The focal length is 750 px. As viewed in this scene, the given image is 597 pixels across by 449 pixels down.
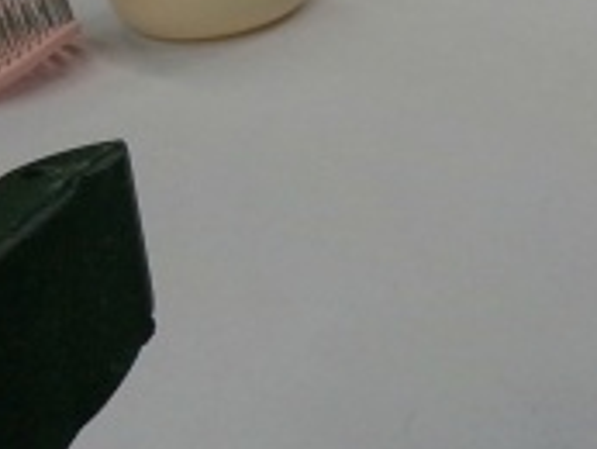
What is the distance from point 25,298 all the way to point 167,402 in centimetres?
11.9

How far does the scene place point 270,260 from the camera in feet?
0.743

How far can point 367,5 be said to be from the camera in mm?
384

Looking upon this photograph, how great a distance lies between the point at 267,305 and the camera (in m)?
0.211

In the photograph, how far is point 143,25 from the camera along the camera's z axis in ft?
1.246

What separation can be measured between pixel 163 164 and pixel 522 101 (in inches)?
5.31

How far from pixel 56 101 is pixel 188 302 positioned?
0.164 metres

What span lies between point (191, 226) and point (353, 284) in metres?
0.065

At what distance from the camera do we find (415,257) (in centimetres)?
21.4

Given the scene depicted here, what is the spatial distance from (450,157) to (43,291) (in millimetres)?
193

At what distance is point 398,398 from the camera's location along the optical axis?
174 mm

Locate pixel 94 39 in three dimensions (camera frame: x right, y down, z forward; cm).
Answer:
(-10.1, -9.5, 40.6)

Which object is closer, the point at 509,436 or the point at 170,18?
the point at 509,436

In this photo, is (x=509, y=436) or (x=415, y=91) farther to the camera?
(x=415, y=91)

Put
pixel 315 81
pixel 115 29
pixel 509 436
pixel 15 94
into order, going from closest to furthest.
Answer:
pixel 509 436
pixel 315 81
pixel 15 94
pixel 115 29

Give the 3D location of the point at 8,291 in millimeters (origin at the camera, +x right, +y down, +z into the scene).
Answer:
(-25, 6, 74)

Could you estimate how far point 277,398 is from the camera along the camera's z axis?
18.3 cm

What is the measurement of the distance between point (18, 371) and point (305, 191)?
18.2cm

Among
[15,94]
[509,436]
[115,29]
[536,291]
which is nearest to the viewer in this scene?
[509,436]

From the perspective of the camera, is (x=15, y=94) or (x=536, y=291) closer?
(x=536, y=291)

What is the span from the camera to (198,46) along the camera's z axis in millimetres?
375

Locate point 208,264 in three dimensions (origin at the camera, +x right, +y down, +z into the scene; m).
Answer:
(-0.025, 0.011, 0.232)

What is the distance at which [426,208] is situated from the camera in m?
0.231
